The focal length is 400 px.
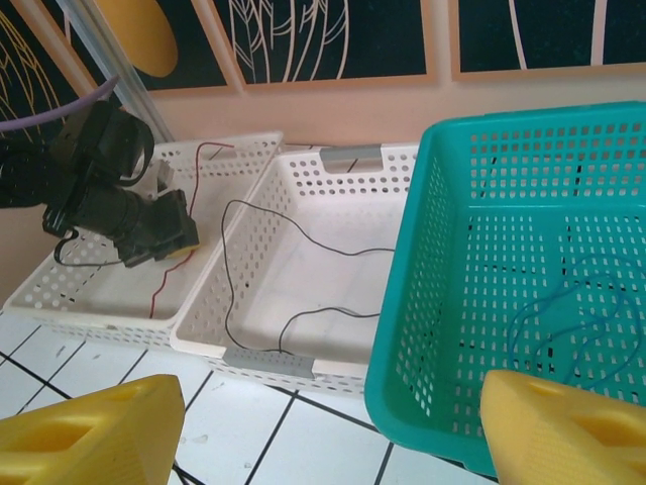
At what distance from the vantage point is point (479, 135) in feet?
1.41

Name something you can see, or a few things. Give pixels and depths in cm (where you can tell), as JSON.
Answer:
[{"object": "blue cable", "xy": [569, 330]}, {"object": "teal basket", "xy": [444, 243], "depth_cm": 41.3}]

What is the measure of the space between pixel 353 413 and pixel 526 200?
30.4cm

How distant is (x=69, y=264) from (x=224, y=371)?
296mm

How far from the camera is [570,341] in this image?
339 mm

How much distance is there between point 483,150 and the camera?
1.436 ft

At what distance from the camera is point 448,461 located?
0.30m

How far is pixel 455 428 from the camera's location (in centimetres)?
31.7

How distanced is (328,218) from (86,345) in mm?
345

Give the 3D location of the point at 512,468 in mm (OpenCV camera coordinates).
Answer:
(38, 45, 80)

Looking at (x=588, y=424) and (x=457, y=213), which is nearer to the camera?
(x=588, y=424)

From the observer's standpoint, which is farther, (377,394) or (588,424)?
(377,394)

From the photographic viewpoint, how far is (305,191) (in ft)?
1.82

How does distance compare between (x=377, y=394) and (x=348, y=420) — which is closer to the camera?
(x=377, y=394)

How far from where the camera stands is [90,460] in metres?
0.06

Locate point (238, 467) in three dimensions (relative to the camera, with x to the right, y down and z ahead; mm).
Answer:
(-73, 190, 342)

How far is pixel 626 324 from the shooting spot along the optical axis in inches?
13.18

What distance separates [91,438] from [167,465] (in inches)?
1.12
